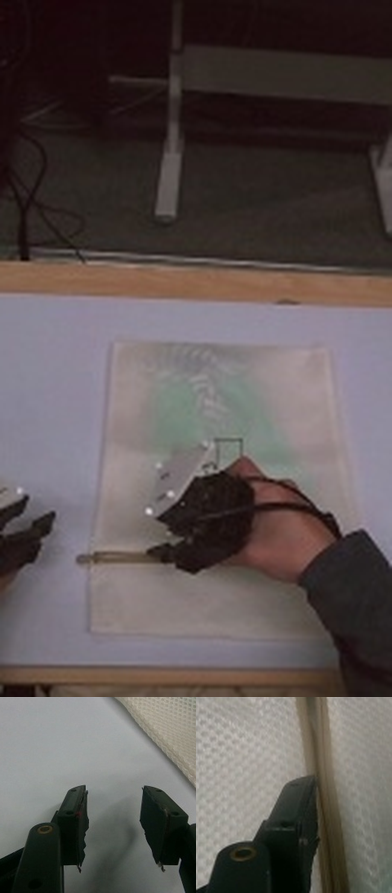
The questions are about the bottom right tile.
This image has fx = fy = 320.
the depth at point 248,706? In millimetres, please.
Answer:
157 millimetres from the camera.
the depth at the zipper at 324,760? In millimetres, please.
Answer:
148 millimetres from the camera.
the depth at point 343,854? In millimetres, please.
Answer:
137 millimetres from the camera.
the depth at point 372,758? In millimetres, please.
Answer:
146 millimetres from the camera.
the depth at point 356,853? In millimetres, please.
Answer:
137 millimetres from the camera.
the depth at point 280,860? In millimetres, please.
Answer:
77 millimetres from the camera.
